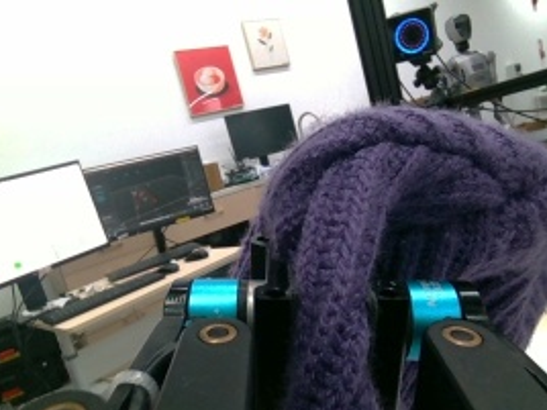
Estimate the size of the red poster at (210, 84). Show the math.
Actual size ~ 46.7 cm
Endpoints: (201, 49), (217, 111)
Size in the image = sqrt((217 - 201)**2 + (111 - 49)**2) = 64 px
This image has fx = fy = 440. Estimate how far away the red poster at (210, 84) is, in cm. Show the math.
Distance = focal length * actual size / size in the image = 440 * 46.7 / 64 = 321.1 cm
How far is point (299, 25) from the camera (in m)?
3.777
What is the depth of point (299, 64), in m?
3.789
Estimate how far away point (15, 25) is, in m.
2.673
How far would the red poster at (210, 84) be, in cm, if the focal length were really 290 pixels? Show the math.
Distance = focal length * actual size / size in the image = 290 * 46.7 / 64 = 211.6 cm
